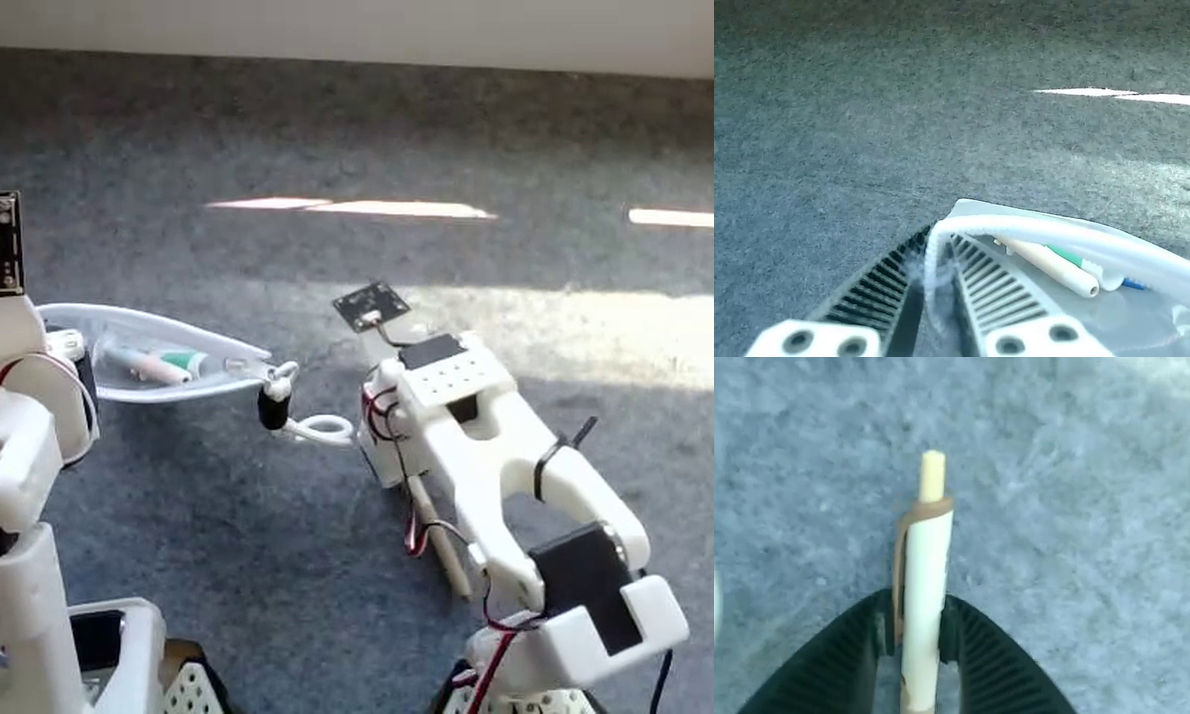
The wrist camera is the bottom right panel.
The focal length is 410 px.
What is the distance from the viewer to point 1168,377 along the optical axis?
0.307 feet

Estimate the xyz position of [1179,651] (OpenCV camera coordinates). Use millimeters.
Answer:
(69, 35, 128)

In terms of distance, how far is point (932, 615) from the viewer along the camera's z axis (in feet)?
0.37

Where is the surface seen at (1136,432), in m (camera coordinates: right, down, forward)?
(0.044, -0.024, 0.099)

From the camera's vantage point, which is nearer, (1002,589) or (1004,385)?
(1004,385)

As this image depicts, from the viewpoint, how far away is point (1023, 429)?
0.10 meters

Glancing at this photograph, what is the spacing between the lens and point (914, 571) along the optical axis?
110mm

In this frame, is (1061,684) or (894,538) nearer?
(894,538)

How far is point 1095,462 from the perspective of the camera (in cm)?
10.2

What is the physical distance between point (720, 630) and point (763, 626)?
14mm

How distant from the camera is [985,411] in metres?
0.10

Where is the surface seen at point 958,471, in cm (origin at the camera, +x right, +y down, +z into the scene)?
(0.2, -1.6, 10.4)

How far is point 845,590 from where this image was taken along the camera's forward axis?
4.78 inches

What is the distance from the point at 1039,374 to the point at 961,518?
40mm

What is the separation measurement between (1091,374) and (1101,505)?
32 millimetres

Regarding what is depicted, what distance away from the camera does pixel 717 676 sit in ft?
0.45

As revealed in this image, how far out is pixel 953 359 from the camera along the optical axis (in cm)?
9.2

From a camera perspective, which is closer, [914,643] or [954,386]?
[954,386]

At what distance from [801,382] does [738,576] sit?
0.06m

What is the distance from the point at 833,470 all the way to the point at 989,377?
0.04 metres
